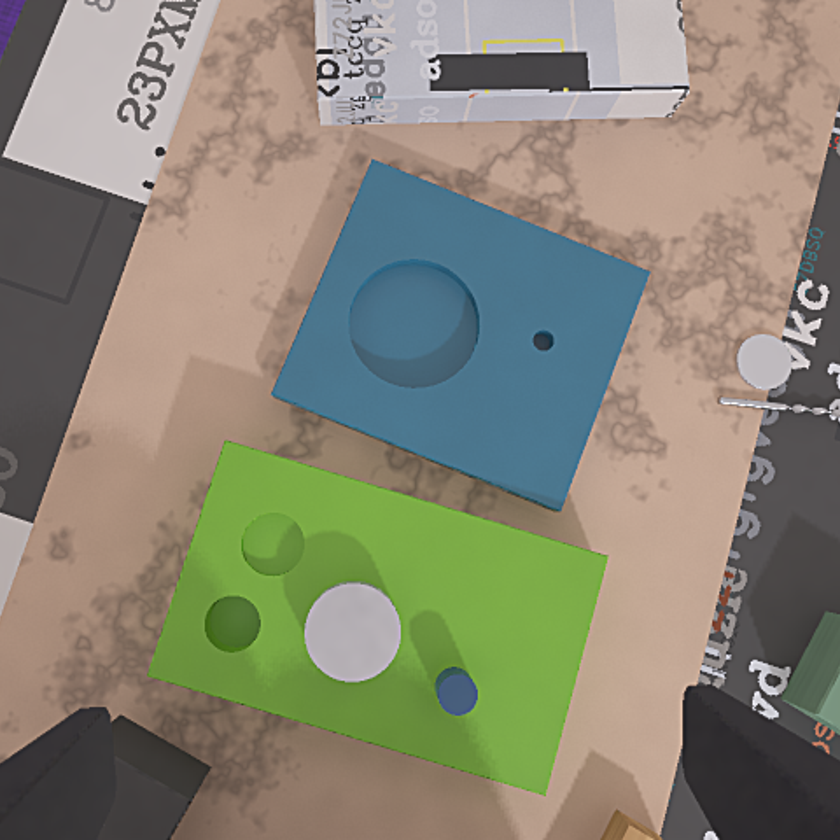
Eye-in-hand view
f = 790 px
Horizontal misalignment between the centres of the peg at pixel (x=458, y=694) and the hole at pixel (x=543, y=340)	130 millimeters
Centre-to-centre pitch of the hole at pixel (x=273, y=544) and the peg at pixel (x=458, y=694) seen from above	80 millimeters
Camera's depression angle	82°
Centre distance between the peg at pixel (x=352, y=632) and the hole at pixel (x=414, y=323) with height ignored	113 millimeters
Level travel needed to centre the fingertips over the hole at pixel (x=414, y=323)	111 millimeters
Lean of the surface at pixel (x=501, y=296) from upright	90°
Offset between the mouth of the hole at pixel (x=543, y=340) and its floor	7 millimeters
